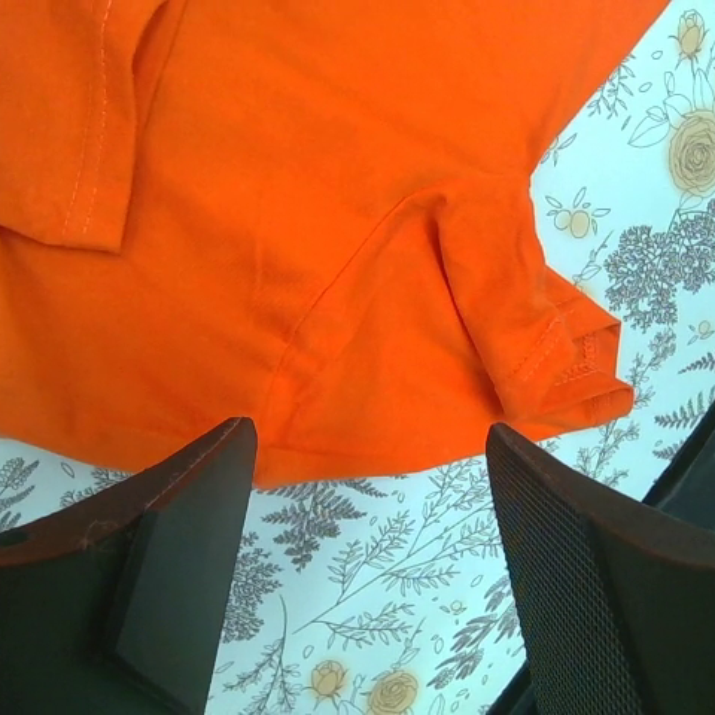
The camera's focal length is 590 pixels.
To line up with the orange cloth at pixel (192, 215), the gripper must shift left.
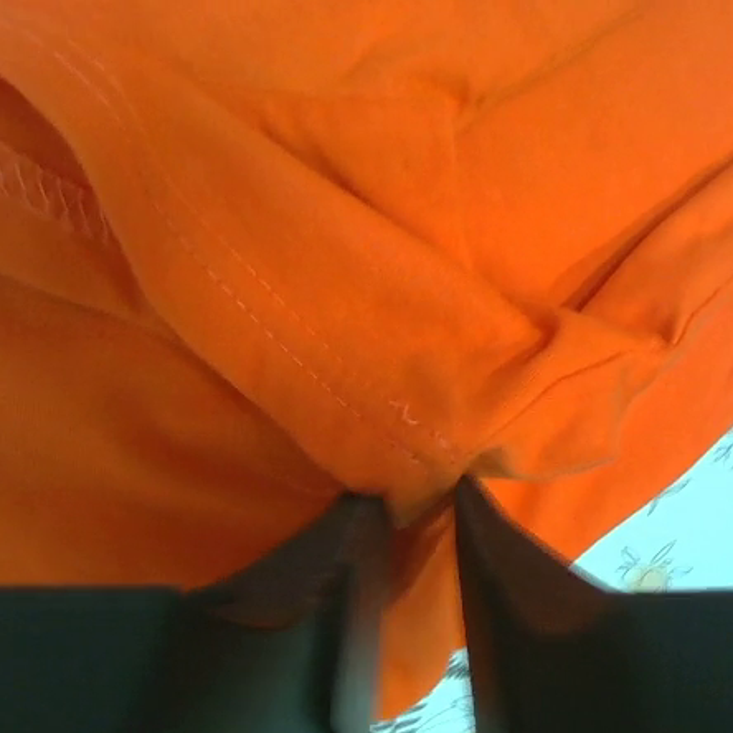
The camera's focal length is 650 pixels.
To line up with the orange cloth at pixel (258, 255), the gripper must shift left.
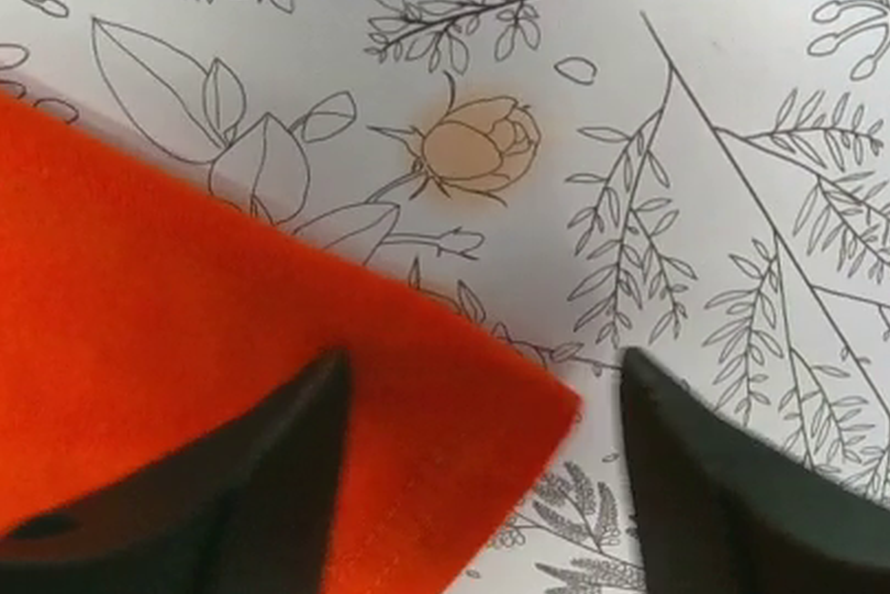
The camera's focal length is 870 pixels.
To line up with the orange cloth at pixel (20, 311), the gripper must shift left.
